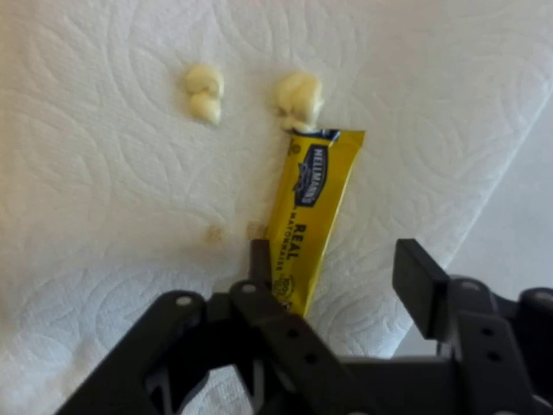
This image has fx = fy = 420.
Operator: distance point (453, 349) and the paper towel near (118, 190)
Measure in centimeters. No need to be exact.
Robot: Roughly 11 cm.
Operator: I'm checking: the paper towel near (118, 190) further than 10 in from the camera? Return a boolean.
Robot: False
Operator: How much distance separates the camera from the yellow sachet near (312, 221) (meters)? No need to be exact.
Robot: About 0.15 m from the camera.
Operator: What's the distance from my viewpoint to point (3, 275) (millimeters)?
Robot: 145 mm or so.
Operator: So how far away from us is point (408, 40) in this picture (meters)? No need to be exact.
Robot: Approximately 0.13 m.
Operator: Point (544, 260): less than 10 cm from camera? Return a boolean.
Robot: False
